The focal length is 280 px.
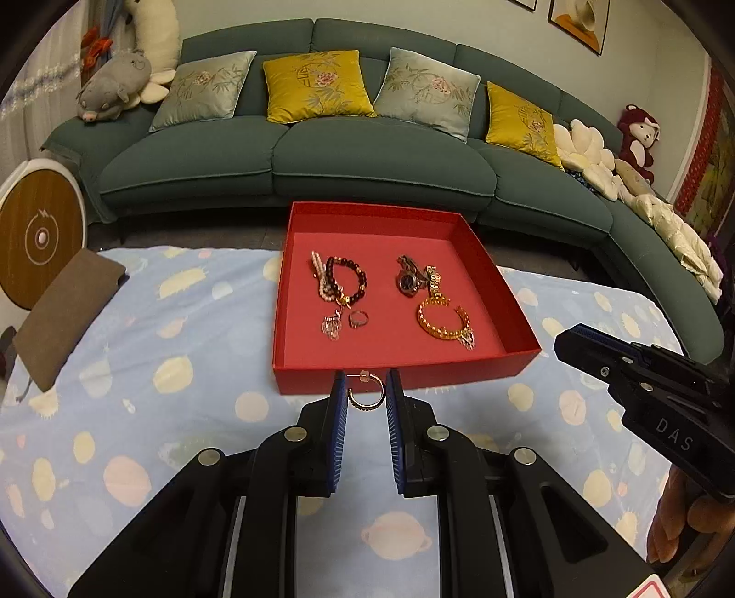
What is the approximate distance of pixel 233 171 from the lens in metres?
0.688

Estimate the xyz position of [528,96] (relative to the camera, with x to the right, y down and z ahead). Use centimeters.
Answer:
(86.7, -115.2, 103.9)

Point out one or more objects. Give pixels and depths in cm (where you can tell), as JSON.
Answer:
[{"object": "red open box", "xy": [404, 375]}, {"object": "gold hoop earring", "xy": [366, 391]}, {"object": "dark bead bracelet", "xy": [347, 282]}, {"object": "ring", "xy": [359, 318]}, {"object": "watch", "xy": [410, 279], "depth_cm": 32.2}, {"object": "green sofa", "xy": [367, 156], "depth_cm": 73.6}]

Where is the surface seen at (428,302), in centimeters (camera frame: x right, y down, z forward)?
(6.8, -0.7, 32.3)

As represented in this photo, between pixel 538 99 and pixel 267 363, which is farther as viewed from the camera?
pixel 538 99

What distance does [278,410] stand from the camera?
0.714ft

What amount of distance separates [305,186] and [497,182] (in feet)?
2.016

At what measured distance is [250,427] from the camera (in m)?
0.203

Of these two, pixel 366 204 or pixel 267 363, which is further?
pixel 366 204

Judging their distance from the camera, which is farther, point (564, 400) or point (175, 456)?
point (564, 400)

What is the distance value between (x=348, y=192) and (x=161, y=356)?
699 mm

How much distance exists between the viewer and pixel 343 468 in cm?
19.5

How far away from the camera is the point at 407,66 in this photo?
87.5 cm

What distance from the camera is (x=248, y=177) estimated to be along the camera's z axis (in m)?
0.713

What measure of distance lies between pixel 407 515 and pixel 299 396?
0.133 metres

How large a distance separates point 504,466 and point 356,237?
14.09 inches

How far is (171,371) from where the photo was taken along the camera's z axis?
216mm

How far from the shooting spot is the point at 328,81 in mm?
837
